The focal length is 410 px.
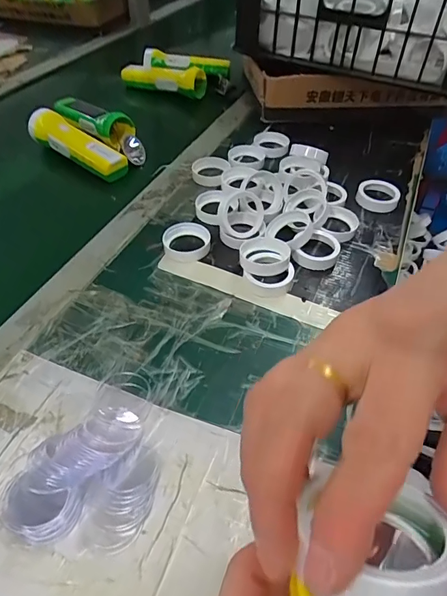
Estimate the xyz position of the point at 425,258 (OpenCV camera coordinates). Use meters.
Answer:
(0.390, -0.076, 0.793)

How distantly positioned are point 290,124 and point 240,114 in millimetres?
90

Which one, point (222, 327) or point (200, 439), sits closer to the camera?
point (200, 439)

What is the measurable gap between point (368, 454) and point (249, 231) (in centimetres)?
40.3

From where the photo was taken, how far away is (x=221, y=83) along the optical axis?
0.763 metres

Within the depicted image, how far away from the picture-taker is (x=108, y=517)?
28.7 cm

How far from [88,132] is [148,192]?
177 mm

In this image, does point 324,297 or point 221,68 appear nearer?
point 324,297

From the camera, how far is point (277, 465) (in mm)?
129

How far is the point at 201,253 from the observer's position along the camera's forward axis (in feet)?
1.506

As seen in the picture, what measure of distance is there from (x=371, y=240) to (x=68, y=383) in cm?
36.4

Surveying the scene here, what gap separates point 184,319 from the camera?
1.341ft

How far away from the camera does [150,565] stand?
0.269 meters

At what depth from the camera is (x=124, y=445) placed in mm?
318

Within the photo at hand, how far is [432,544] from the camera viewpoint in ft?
0.455

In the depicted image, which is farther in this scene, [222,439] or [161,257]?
[161,257]

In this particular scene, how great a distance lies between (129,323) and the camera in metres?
0.403

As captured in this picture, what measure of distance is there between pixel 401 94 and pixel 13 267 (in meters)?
0.634

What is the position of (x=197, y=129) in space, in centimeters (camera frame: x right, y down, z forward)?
(-5.0, -32.9, 80.5)

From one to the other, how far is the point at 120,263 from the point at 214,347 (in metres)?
0.151

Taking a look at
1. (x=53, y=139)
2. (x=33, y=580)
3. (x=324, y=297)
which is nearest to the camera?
(x=33, y=580)

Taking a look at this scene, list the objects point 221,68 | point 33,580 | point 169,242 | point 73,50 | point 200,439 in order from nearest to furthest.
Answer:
point 33,580 → point 200,439 → point 169,242 → point 221,68 → point 73,50

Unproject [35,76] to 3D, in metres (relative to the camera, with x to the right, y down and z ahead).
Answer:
(-0.392, -0.462, 0.860)
